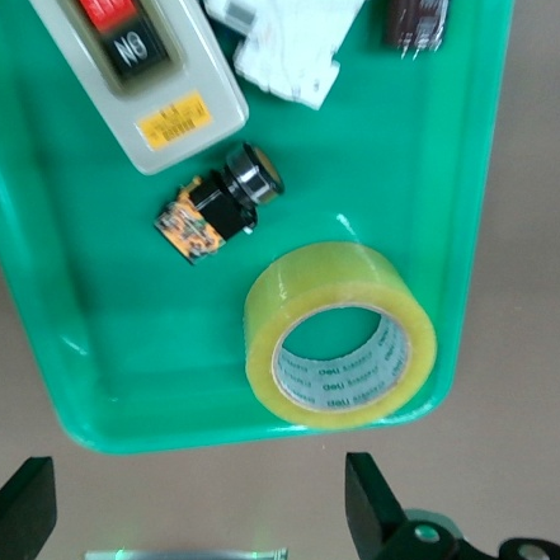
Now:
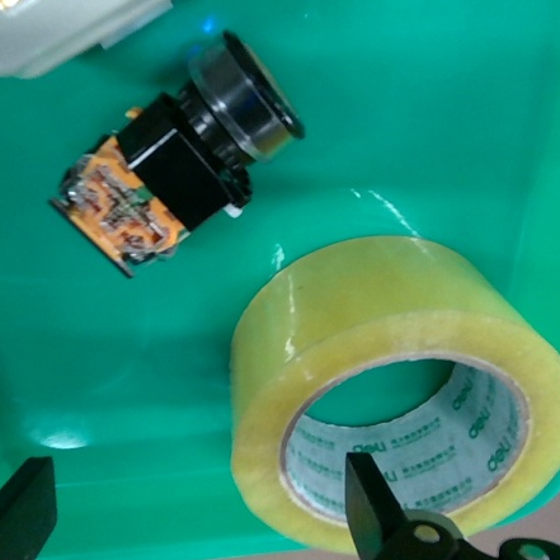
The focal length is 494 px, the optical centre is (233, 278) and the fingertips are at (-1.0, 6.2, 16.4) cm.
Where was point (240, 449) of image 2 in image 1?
[250, 360]
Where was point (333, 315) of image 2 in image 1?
[300, 284]
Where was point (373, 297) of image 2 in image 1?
[321, 274]
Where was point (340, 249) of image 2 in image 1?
[307, 249]
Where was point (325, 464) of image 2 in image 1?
[301, 378]
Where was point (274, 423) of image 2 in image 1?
[270, 343]
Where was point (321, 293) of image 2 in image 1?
[295, 273]
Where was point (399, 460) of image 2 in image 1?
[346, 377]
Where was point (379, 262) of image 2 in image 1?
[326, 256]
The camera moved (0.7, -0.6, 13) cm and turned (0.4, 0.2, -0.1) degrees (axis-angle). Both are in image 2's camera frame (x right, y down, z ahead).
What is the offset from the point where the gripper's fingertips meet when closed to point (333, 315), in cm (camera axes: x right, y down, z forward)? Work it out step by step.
Match in image 1: (300, 284)
Lens distortion: small
Corrected for the turn = (300, 284) rotated by (-0.4, -0.2, 0.1) degrees = (298, 288)
Shift in x = 298 - 333 = -35 px
Pixels from centre = 298 - 233 = 65 px
Depth = (focal length × move right - pixels from centre × move ahead) / shift = (494 × 0.7 - 65 × 13) / (-35) = (345.8 - 845) / (-35) = -499.2 / (-35) = 14.3 cm
Right of the camera = (x - centre x) × depth / focal length = (333 - 233) × 14.3 / 494 = 2.9 cm
Down from the camera = (y - centre y) × depth / focal length = (315 - 278) × 14.3 / 494 = 1.1 cm
Offset = (right, down, depth) - fingertips = (2.9, 1.1, 14.3) - (-1.0, 6.2, 16.4) = (3.9, -5.1, -2.1) cm
Between the fingers? no
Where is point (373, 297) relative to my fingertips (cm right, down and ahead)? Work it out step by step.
Match in image 1: (321, 274)
Lens distortion: small
Corrected for the turn = (321, 274) rotated by (-0.4, -0.2, 0.1) degrees = (319, 278)
Shift in x = 319 - 373 = -54 px
Pixels from centre = 319 - 233 = 86 px
Depth = (focal length × move right - pixels from centre × move ahead) / shift = (494 × 0.7 - 86 × 13) / (-54) = (345.8 - 1118) / (-54) = -772.2 / (-54) = 14.3 cm
Right of the camera = (x - centre x) × depth / focal length = (373 - 233) × 14.3 / 494 = 4.1 cm
Down from the camera = (y - centre y) × depth / focal length = (297 - 278) × 14.3 / 494 = 0.5 cm
Offset = (right, down, depth) - fingertips = (4.1, 0.5, 14.3) - (-1.0, 6.2, 16.4) = (5.1, -5.7, -2.1) cm
Between the fingers? no
